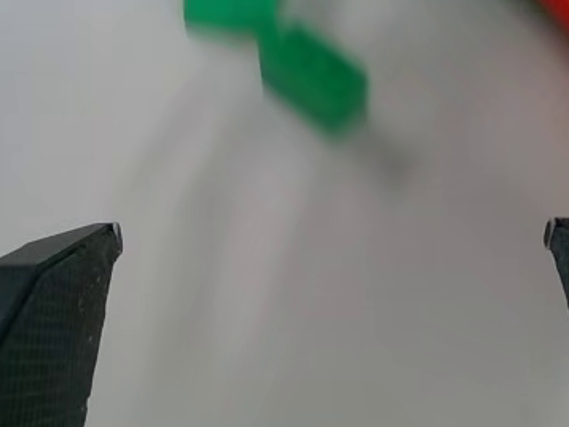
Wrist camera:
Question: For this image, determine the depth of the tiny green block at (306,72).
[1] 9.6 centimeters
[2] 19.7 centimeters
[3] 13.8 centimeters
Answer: 2

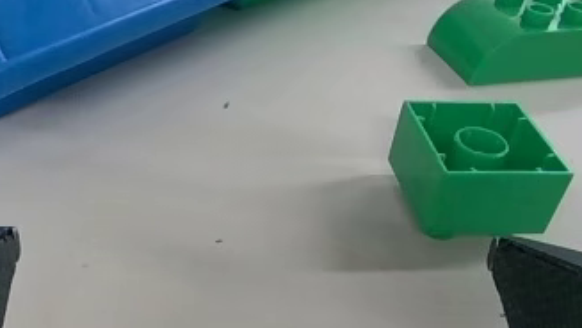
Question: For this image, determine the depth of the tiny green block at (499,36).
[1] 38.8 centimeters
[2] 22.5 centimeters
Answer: 2

